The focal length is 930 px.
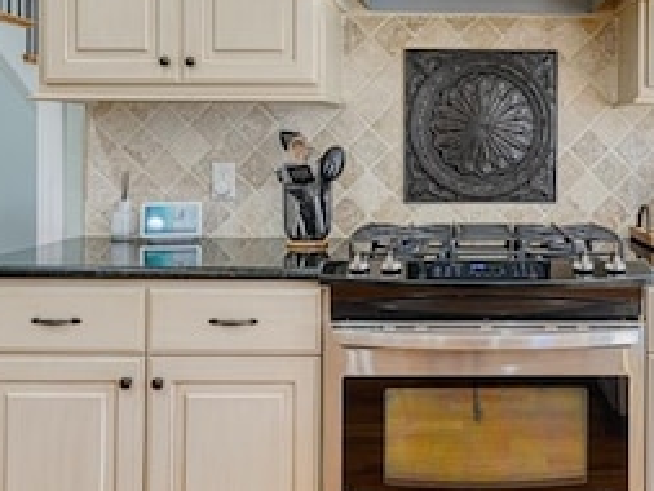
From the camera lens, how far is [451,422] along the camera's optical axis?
231 cm

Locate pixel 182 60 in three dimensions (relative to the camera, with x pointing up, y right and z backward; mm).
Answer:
(523, -396, -2679)

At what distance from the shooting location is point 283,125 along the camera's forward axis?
303 cm

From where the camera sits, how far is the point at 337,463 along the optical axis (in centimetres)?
237

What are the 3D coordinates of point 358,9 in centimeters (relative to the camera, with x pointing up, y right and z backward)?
(75, 10, -291)

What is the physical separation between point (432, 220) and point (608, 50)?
2.59 feet

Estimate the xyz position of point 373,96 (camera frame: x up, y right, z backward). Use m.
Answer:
(0.48, 0.15, -2.98)

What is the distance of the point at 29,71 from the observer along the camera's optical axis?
508 centimetres

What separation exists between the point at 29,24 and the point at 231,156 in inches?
99.9

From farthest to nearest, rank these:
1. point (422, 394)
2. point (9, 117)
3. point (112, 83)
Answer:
1. point (9, 117)
2. point (112, 83)
3. point (422, 394)

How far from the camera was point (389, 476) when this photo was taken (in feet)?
7.69

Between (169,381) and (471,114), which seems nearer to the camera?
(169,381)

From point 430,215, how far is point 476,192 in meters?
0.17

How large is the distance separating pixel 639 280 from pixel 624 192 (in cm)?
76

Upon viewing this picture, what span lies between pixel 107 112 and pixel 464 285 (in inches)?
57.1

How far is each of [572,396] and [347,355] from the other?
56 centimetres

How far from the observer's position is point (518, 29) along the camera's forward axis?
2889 mm

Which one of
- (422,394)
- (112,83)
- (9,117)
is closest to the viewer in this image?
(422,394)

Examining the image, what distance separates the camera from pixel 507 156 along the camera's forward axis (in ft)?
9.59

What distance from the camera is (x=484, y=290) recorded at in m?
2.23

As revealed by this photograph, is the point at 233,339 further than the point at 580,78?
No

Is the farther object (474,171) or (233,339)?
(474,171)

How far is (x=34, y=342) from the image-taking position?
8.17 ft
